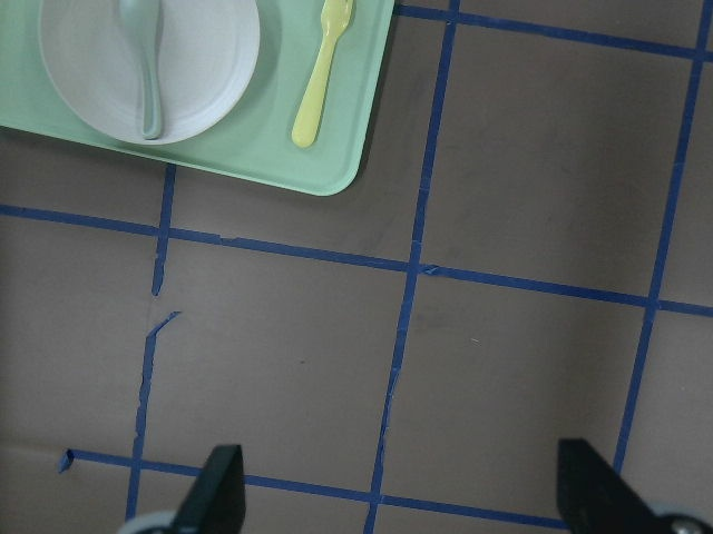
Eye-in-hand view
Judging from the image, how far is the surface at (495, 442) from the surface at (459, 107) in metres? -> Measured in 3D, the distance from the surface at (495, 442) to the surface at (459, 107) is 0.333 m.
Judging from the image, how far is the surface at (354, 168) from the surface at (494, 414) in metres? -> Measured in 3D, the distance from the surface at (354, 168) to the surface at (494, 414) is 0.281 m.
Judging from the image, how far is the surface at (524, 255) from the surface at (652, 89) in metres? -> Measured in 3D, the distance from the surface at (524, 255) to the surface at (652, 89) is 0.195 m.
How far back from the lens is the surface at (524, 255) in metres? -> Seen from the camera, the surface at (524, 255) lies at a depth of 0.503 m.
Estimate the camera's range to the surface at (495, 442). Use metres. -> In this image, the depth of the surface at (495, 442) is roughly 0.523 m.
